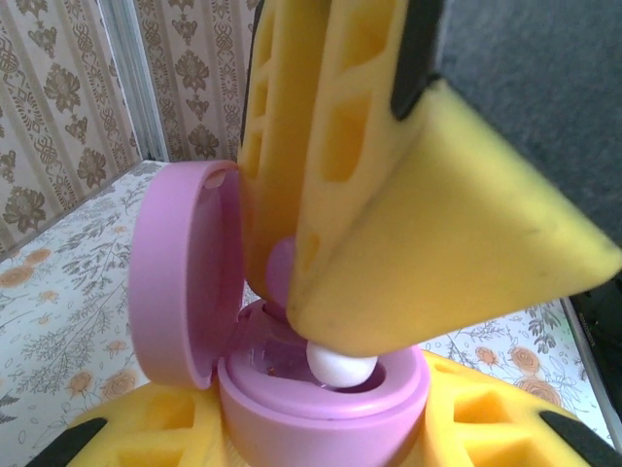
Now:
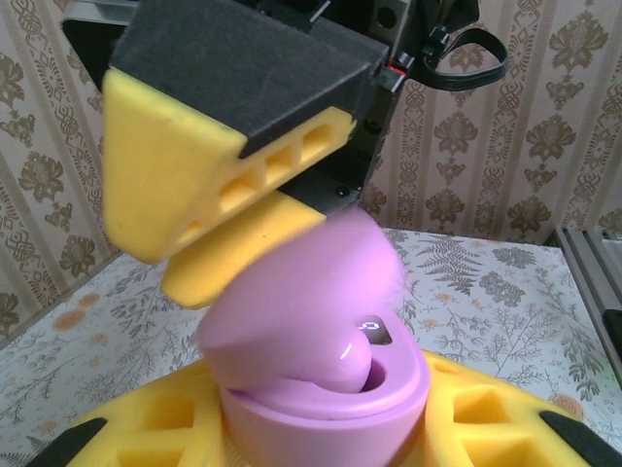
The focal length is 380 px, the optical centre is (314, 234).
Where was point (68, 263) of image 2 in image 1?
[13, 216]
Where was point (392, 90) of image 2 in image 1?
moved
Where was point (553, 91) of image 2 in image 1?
hidden
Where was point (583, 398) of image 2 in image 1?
[540, 350]
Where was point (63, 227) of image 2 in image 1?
[6, 176]
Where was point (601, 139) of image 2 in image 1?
hidden
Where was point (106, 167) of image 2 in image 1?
moved
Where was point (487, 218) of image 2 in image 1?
hidden
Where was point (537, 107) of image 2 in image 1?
hidden
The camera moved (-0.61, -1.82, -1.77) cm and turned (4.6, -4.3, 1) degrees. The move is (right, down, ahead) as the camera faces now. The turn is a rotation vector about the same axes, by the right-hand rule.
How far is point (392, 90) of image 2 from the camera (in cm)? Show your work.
Match in image 1: it moved, so can't triangulate
Depth: about 11.0 cm
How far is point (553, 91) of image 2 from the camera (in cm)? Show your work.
Match in image 1: hidden, so can't triangulate
Depth: about 55.3 cm
